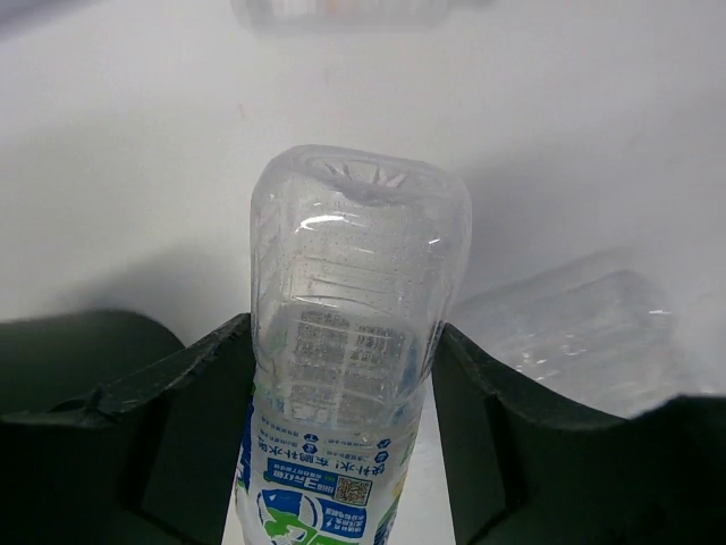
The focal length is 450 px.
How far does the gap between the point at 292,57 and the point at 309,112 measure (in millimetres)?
50

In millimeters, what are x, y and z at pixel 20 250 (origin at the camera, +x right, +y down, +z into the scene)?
(-310, -24, 399)

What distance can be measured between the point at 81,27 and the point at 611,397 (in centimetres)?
57.0

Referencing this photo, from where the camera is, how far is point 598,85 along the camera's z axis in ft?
1.25

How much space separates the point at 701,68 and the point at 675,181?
0.319ft

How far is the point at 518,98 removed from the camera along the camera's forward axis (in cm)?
38.2

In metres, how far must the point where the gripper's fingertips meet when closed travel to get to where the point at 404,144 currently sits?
0.27

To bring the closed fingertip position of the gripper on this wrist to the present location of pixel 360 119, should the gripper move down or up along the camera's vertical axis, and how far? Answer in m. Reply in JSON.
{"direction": "up", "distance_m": 0.153}

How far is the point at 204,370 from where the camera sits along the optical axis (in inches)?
3.92

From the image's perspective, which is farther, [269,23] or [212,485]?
[269,23]

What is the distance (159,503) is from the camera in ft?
0.24

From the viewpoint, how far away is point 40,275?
15.73 inches

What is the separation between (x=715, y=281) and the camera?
38.5 centimetres

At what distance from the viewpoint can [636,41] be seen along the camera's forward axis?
1.241 ft

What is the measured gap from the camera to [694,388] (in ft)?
1.28

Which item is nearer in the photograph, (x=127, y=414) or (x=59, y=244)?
(x=127, y=414)

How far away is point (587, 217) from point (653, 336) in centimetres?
12.1

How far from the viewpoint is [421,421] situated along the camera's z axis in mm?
400

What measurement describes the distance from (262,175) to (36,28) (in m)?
0.24

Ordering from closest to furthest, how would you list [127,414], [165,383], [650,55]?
[127,414]
[165,383]
[650,55]

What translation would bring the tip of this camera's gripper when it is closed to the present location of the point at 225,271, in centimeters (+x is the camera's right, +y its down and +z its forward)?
(-11.6, -2.1, 24.5)

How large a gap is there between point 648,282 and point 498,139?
0.18 meters

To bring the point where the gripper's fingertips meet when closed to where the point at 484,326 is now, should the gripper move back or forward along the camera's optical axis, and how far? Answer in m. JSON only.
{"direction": "forward", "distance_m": 0.241}

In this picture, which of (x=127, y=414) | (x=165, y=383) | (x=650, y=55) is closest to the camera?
(x=127, y=414)

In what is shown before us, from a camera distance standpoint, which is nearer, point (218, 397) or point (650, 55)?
point (218, 397)

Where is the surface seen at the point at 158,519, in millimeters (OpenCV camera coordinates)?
(-35, 41, 75)

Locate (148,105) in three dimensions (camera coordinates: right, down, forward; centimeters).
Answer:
(-19.0, -15.1, 38.9)
